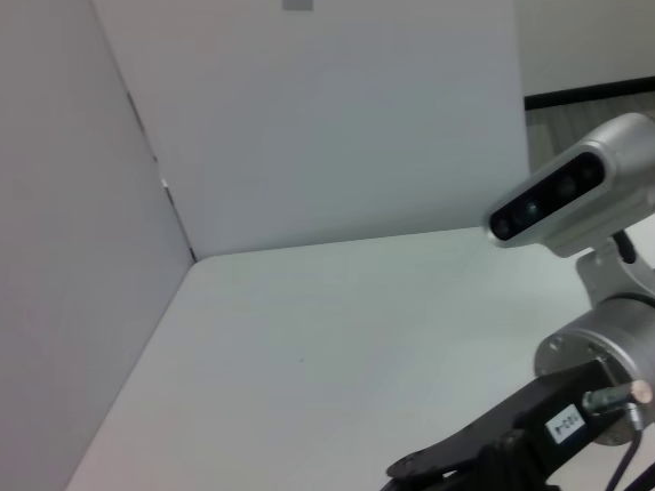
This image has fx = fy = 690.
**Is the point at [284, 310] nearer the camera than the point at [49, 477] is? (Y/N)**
N

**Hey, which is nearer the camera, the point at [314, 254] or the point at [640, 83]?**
the point at [314, 254]

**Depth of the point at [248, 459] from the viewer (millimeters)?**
541 mm

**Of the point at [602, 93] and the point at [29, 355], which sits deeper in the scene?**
the point at [602, 93]

